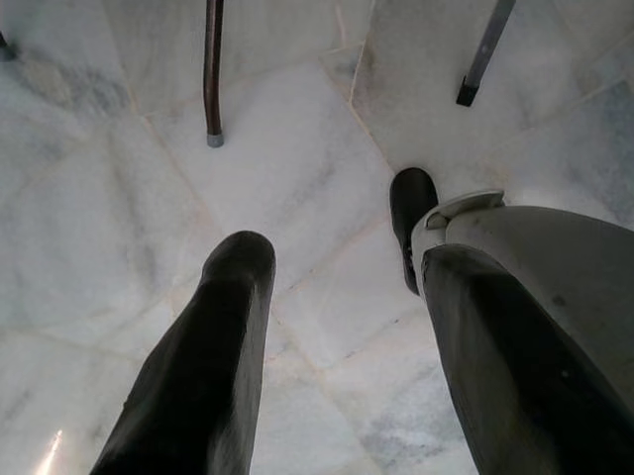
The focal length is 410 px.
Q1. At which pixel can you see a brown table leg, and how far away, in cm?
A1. (213, 68), 53.6 cm

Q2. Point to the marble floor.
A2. (119, 228)

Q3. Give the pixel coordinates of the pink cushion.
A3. Pink cushion not found.

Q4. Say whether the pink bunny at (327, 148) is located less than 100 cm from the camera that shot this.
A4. Not in this picture.

